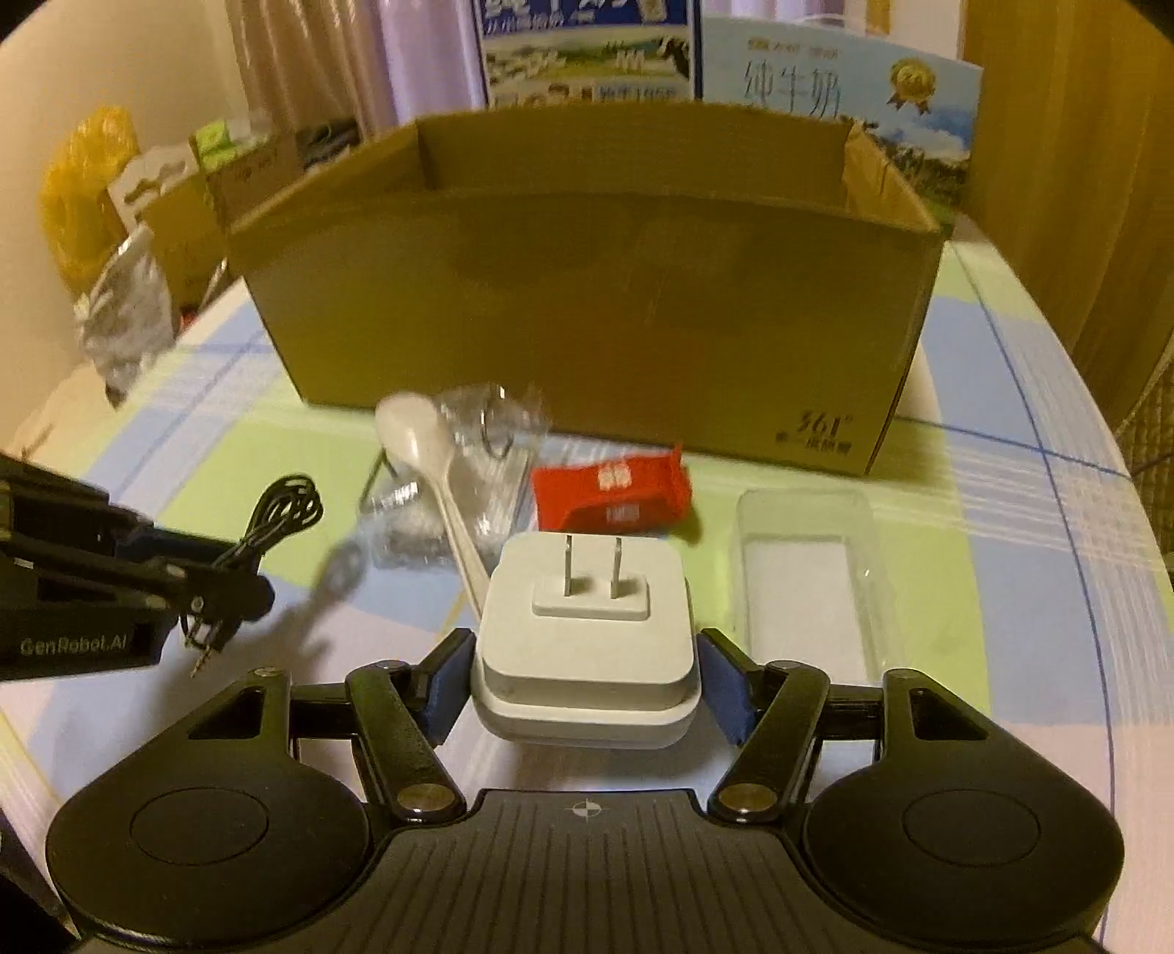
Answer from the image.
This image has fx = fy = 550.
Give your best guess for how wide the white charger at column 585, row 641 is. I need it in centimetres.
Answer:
The physical width of the white charger at column 585, row 641 comes out to 5.0cm.
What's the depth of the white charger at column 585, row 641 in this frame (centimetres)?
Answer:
The white charger at column 585, row 641 lies at roughly 12.3cm from the camera.
